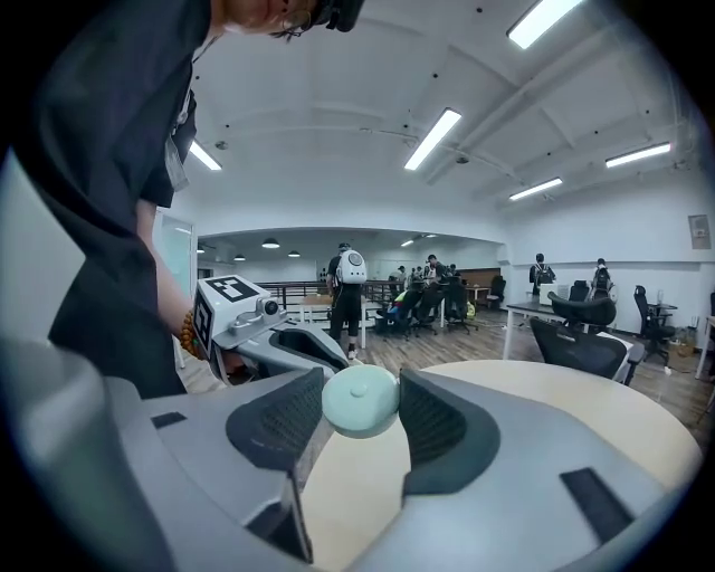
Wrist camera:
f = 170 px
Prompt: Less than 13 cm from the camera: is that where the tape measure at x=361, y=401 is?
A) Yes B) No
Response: A

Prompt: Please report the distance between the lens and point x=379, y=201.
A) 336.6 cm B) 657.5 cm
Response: A

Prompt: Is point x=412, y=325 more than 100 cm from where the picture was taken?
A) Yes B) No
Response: A

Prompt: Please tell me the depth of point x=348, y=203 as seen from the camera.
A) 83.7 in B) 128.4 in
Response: B

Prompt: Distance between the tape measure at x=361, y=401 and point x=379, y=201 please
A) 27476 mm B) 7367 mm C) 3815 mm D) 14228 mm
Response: C

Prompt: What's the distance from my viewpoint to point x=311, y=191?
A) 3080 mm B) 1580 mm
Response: A

